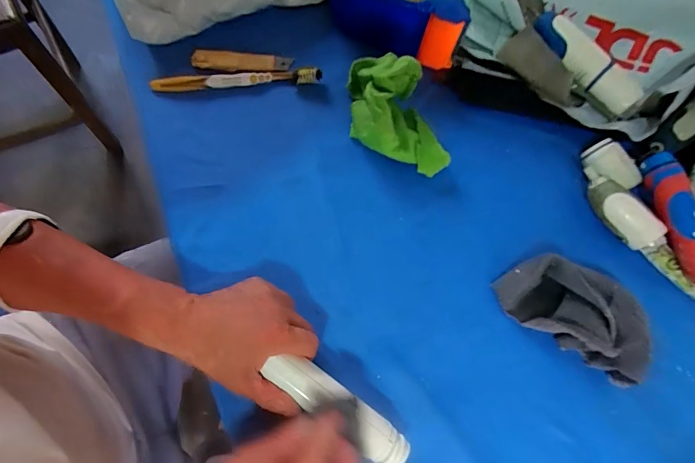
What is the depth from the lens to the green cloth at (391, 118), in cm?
39.8
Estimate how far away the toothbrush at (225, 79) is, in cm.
42.5
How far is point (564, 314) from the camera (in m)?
0.34
